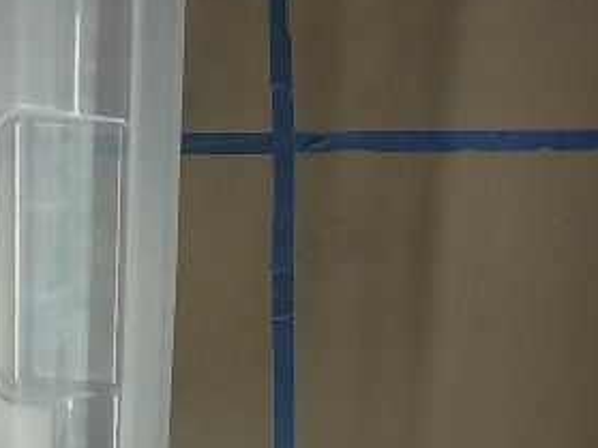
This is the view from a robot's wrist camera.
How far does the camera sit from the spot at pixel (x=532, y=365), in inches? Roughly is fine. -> 19 inches.
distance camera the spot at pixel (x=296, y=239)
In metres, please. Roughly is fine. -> 0.48 metres.
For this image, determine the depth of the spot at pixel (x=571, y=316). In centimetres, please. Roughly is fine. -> 49 centimetres.
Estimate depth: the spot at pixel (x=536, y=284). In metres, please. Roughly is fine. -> 0.48 metres.
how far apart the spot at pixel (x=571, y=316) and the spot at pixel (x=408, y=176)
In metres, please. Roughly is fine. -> 0.11 metres.
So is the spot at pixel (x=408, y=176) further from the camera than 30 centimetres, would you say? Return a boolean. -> True
